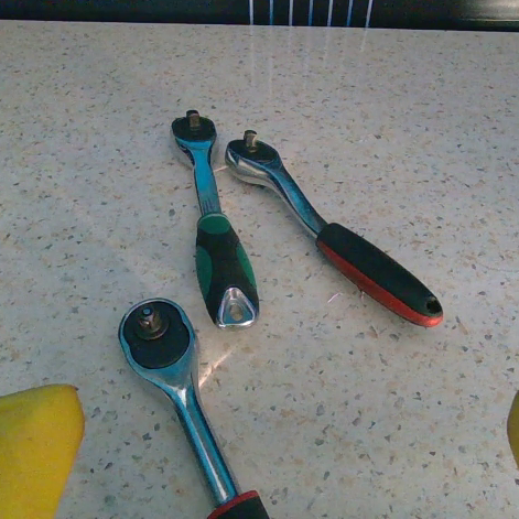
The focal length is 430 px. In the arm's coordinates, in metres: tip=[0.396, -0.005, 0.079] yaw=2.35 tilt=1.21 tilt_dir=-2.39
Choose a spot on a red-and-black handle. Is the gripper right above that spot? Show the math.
Red-and-black handle: pixel (367, 266)
Where the gripper would land: (282, 492)
Gap right in the picture ≈ 0.035 m
Gap up in the picture ≈ 0.086 m
Picture right, in the arm's axes = (cos(yaw), sin(yaw)) = (cos(2.35), sin(2.35)) = (-0.703, 0.711)
Picture up, in the arm's axes = (-sin(yaw), cos(yaw)) = (-0.711, -0.703)
Move = gap right · picture right + gap up · picture up = 0.035 · (-0.703, 0.711) + 0.086 · (-0.711, -0.703) = (-0.086, -0.036) m
Target = tip + move = (0.396, -0.005) + (-0.086, -0.036) = (0.310, -0.041) m
Distance to move = √((-0.086)² + (-0.036)²) = 0.093 m
Lined up (within 0.02 m)? 0.093 ≥ 0.02, so no
